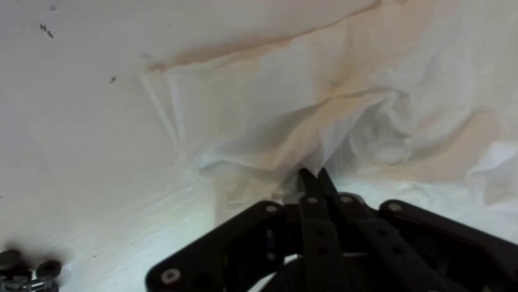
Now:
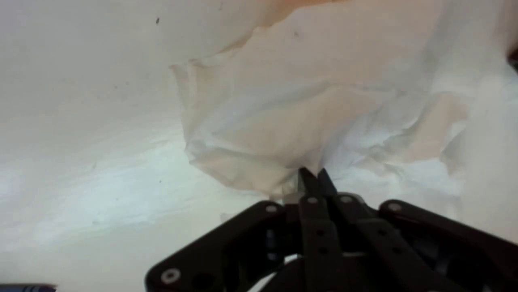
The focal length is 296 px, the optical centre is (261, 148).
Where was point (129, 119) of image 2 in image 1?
[251, 185]
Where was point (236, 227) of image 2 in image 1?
on the gripper
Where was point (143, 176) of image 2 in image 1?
hidden
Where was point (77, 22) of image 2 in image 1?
[199, 92]
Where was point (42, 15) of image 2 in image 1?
[164, 91]
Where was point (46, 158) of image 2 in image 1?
[162, 241]
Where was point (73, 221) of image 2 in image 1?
out of view
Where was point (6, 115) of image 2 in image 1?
[123, 201]
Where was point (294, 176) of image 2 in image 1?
moved
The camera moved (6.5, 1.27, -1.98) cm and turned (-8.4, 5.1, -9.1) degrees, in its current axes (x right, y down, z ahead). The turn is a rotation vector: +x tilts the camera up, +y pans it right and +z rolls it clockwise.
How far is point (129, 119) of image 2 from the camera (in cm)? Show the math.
Match in image 1: (251, 185)
Lens distortion: small
Corrected for the turn = (251, 185) rotated by (8.4, -5.1, 9.1) degrees = (222, 138)
Parallax in x = 222 - 129 = 93 px
Pixels from centre = 222 - 261 = -39 px
Depth = (focal length * move right - pixels from centre * move ahead) / parallax = (296 * 6.5 - (-39) * (-1.98)) / 93 = (1924 - 77.22) / 93 = 1846.78 / 93 = 19.9 cm
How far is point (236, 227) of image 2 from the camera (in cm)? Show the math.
Match in image 1: it moves with the camera, so can't triangulate
Depth ~ 10.8 cm
